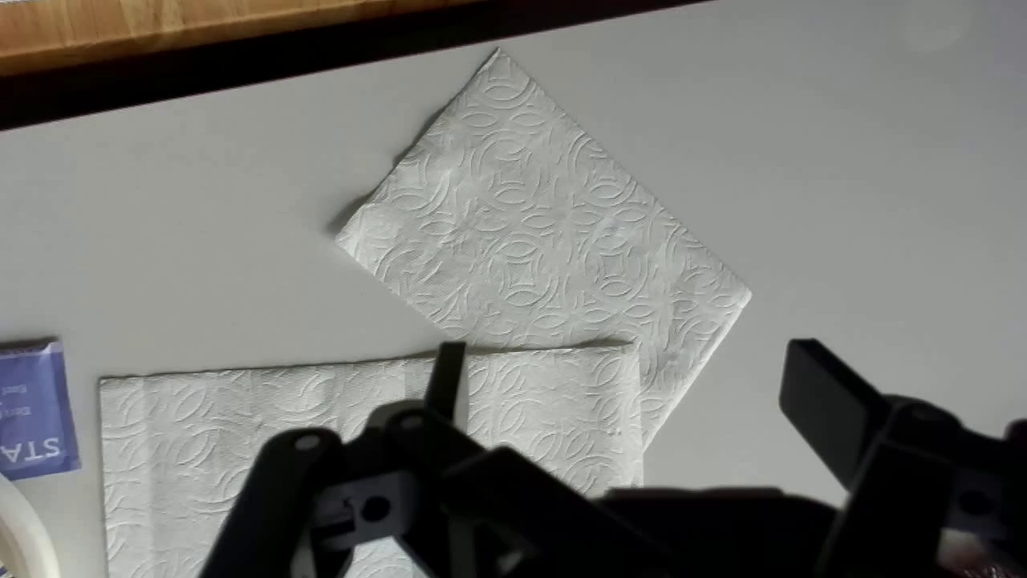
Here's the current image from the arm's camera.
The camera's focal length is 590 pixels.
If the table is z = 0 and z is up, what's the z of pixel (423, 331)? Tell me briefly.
Its height is 0.0 inches.
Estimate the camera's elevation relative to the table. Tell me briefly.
It's 16.1 inches up.
